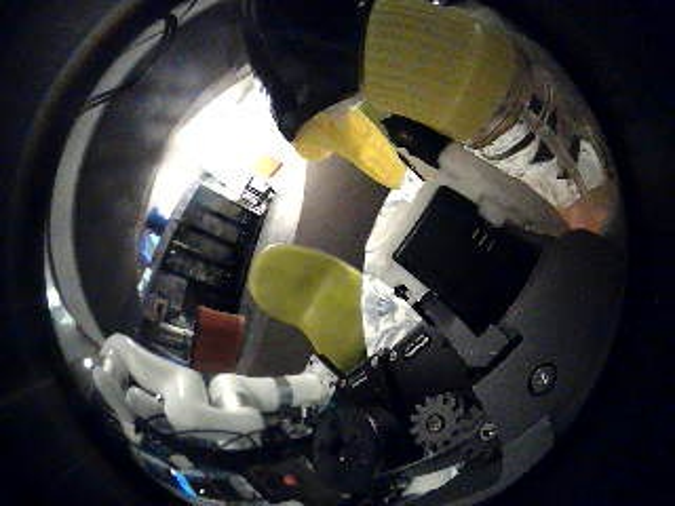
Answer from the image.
Query: What's the straight distance from the surface at x=218, y=321 over to the surface at x=376, y=336, in feet?
Result: 9.5 ft
Query: Distance of the surface at x=340, y=302 from camera < 2 ft? Return a boolean.
Result: False
Query: If you measured straight from the surface at x=287, y=190 to the surface at x=201, y=262 with a ruler, what would you get, in feet?
Result: 8.3 ft
Query: From this vantage point, how far off is the surface at x=218, y=321, in feet?
Result: 6.9 ft
Query: camera distance: the surface at x=287, y=190 less than the surface at x=222, y=264? Return a boolean.
Result: False
Query: How far from the camera would you say the surface at x=376, y=336 is, in feet?
Result: 1.1 ft
